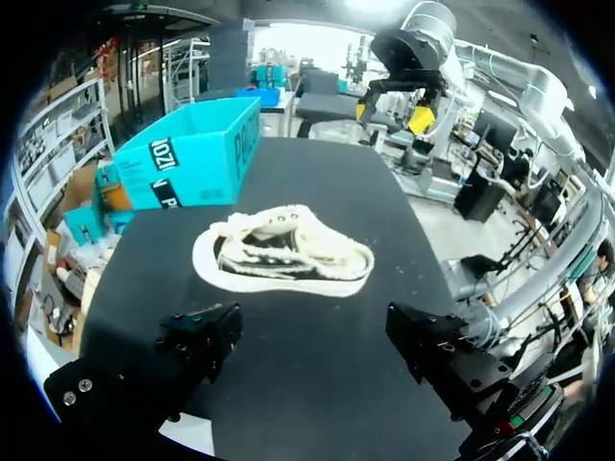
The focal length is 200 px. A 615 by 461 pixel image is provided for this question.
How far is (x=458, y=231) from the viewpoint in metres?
1.620

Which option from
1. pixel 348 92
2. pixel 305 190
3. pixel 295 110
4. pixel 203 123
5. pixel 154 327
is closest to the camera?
pixel 154 327

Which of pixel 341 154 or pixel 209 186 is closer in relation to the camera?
pixel 209 186

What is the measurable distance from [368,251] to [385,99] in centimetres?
431.8

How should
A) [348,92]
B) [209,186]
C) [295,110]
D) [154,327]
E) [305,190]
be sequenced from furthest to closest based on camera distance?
1. [348,92]
2. [295,110]
3. [305,190]
4. [209,186]
5. [154,327]

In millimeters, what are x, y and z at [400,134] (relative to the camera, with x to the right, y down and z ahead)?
(1381, -1610, 2734)

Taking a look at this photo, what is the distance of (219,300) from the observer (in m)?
0.259

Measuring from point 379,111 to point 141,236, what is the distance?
1.776m

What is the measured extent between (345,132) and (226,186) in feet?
10.245

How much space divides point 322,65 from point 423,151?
2.996m

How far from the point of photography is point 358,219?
1.330ft

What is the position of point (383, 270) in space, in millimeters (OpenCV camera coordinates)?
(119, 57, 325)

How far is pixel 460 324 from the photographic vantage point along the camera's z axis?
0.064 m

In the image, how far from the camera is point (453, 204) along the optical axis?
1.862m

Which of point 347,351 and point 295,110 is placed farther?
point 295,110

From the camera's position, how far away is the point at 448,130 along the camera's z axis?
5.101ft

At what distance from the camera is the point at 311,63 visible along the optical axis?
11.158ft

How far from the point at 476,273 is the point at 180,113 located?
5.119ft

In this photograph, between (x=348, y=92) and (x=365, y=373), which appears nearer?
(x=365, y=373)

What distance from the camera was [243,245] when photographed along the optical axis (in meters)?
0.228

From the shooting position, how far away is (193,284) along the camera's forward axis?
0.876 feet

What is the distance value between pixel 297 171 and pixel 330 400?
0.492 meters

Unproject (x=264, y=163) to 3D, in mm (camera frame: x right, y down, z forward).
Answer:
(-133, -199, 523)
